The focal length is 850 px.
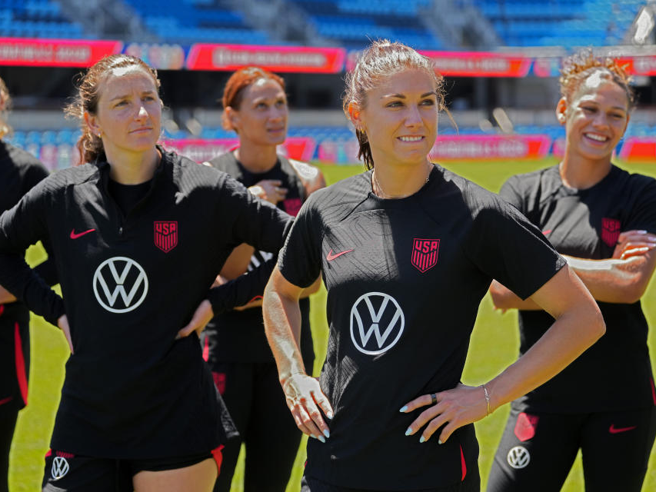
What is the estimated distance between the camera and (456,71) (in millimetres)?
36253

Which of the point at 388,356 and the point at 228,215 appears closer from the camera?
the point at 388,356

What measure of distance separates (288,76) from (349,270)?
36.1 metres

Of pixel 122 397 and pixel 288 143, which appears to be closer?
pixel 122 397

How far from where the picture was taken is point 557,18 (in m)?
43.9

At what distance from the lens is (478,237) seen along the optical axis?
2385mm

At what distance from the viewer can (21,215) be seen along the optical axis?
325cm

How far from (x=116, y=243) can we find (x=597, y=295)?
5.94ft

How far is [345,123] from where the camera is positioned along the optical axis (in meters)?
36.4

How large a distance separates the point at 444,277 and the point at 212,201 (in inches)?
43.0

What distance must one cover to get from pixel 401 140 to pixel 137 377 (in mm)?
1226

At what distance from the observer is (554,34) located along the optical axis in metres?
42.9

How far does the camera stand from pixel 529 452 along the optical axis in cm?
341

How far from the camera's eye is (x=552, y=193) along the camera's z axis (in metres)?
3.59

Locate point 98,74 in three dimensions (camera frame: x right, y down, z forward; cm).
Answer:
(-86, -65, 322)

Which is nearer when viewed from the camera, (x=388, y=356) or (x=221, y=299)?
(x=388, y=356)

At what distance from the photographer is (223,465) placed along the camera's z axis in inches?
152

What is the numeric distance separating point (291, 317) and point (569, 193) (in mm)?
1433

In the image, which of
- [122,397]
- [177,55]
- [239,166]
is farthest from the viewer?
[177,55]

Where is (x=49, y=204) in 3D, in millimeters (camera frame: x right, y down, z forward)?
(-1028, -155, 3167)

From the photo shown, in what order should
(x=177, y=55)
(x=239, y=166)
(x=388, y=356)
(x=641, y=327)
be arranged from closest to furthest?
1. (x=388, y=356)
2. (x=641, y=327)
3. (x=239, y=166)
4. (x=177, y=55)

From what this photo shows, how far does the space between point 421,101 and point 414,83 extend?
6 cm

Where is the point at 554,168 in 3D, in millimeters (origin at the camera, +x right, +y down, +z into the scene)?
(999, -340, 3735)
